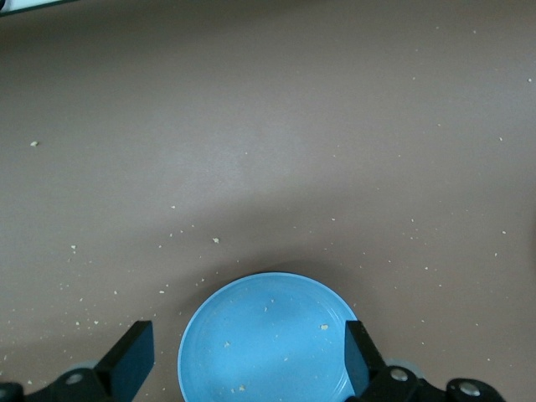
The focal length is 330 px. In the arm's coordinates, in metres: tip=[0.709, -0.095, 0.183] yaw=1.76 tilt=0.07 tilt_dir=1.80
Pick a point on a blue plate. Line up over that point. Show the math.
Blue plate: at (263, 341)
Going straight down, the gripper lands at: (249, 247)
Gap right in the picture ≈ 0.012 m
Gap up in the picture ≈ -0.104 m
Picture right, in the arm's axes = (cos(yaw), sin(yaw)) = (cos(1.76), sin(1.76)) = (-0.188, 0.982)
Picture up, in the arm's axes = (-sin(yaw), cos(yaw)) = (-0.982, -0.188)
Move = gap right × picture right + gap up × picture up = 0.012 × (-0.188, 0.982) + (-0.104) × (-0.982, -0.188) = (0.100, 0.031) m
Goal = tip + move = (0.709, -0.095) + (0.100, 0.031) = (0.809, -0.064) m
Length of the move = √(0.100² + 0.031²) = 0.105 m
Lined up to begin with (within 0.02 m)? 0.105 ≥ 0.02, so no
